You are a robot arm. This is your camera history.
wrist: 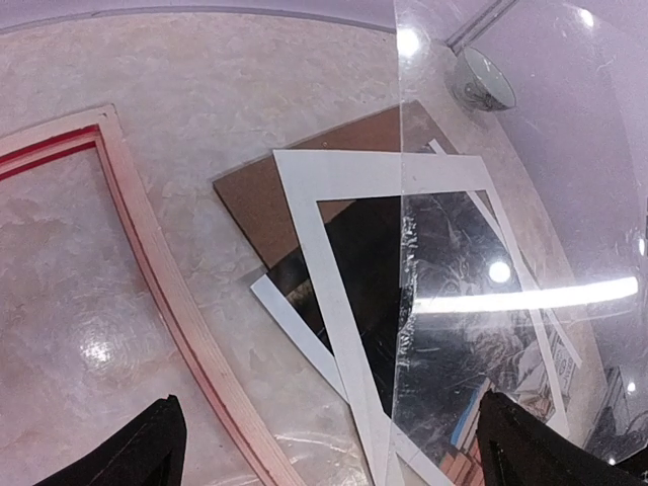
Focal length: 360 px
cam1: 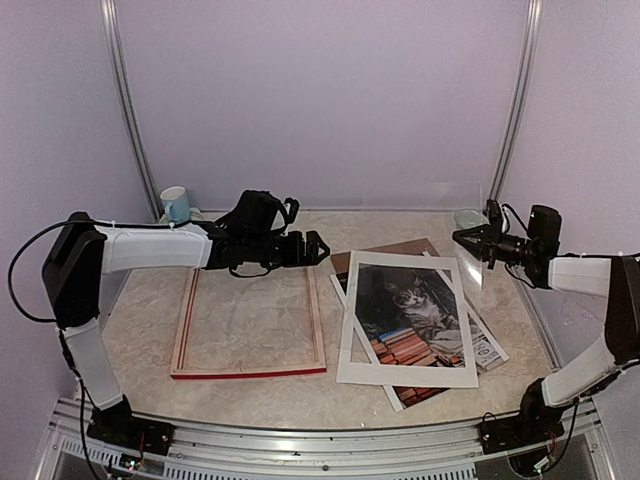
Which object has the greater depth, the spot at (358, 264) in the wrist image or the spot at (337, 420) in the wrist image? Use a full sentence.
Ranking the spot at (358, 264) in the wrist image and the spot at (337, 420) in the wrist image by depth, the farther comes out as the spot at (358, 264) in the wrist image.
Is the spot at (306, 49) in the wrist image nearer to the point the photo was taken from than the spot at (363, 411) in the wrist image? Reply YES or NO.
NO
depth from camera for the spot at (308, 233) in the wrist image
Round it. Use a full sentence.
Measured from the camera, the spot at (308, 233) in the wrist image is 0.28 meters away.
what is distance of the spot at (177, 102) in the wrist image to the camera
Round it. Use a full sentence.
Relative to the camera, the spot at (177, 102) in the wrist image sits at a depth of 0.27 meters.
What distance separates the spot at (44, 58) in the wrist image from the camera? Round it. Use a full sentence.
The image puts the spot at (44, 58) in the wrist image at a depth of 0.21 meters.
